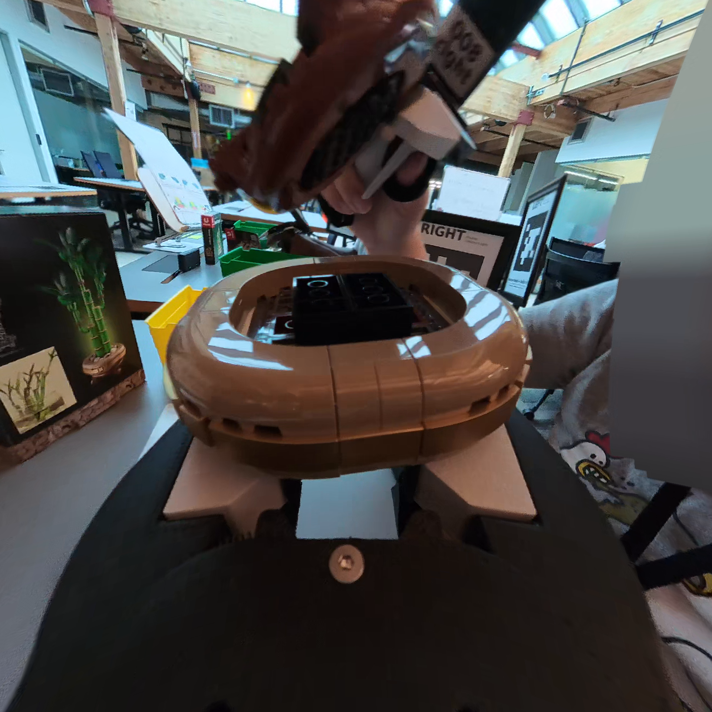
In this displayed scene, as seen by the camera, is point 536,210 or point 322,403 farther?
point 536,210

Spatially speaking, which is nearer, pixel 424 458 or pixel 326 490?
pixel 424 458

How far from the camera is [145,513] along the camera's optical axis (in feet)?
0.202

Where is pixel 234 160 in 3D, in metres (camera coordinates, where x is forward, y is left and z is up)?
(0.086, 0.035, 0.056)

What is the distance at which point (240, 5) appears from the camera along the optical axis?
175.41 inches

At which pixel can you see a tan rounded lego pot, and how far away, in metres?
(346, 377), 0.059 metres

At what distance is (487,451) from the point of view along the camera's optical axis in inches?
2.92

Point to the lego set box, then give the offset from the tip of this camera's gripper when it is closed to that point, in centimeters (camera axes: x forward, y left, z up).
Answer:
[58, 319], offset (20.4, 35.5, 2.9)

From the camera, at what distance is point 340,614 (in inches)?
1.75

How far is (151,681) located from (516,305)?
0.960 m

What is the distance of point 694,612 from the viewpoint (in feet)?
0.746

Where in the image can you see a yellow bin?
(173, 316)

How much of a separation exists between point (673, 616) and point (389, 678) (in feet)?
1.153

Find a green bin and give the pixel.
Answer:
[250,258]

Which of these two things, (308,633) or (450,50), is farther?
(450,50)

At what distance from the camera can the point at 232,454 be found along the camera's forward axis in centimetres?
6.4

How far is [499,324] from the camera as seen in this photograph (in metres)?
0.074

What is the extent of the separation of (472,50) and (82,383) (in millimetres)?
541

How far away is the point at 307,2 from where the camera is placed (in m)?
0.067

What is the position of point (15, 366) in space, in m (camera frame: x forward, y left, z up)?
(0.323, 0.369, -0.012)

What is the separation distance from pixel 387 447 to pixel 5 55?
7.855 metres

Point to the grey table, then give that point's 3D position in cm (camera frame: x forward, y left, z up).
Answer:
(58,501), at (31.6, 31.5, -15.3)
